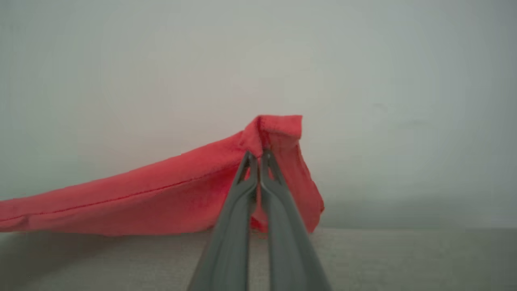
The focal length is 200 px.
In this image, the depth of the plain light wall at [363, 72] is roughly 0.239 m.
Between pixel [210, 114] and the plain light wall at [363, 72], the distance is 0.209 m.
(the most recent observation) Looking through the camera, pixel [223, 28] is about 0.256 m away.
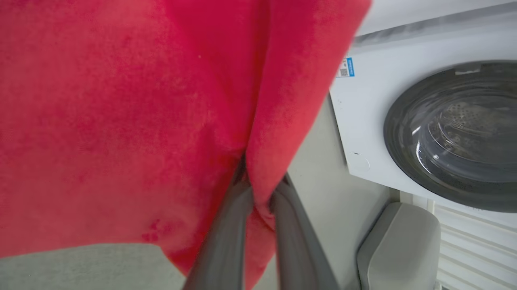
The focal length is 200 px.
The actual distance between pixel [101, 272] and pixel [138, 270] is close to 0.026 m.
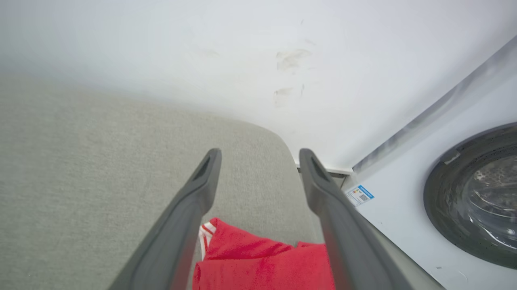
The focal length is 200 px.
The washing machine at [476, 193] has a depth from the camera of 0.526 m.
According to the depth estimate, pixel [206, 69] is 0.468 m from the camera.
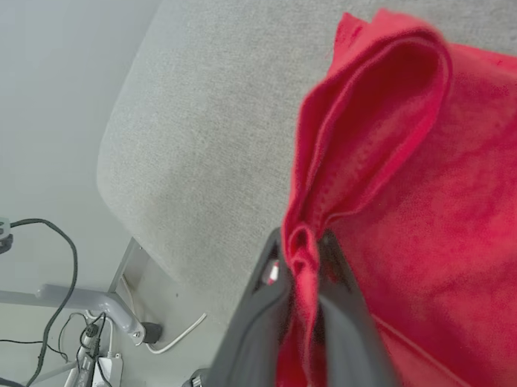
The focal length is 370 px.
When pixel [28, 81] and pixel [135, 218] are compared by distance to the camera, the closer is pixel [135, 218].
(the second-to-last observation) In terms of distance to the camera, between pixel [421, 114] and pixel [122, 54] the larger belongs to pixel [421, 114].
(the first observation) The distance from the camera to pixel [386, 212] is 0.361 m.
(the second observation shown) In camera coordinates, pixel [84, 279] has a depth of 0.130 m.
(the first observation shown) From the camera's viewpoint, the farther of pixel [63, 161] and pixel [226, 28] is pixel [63, 161].
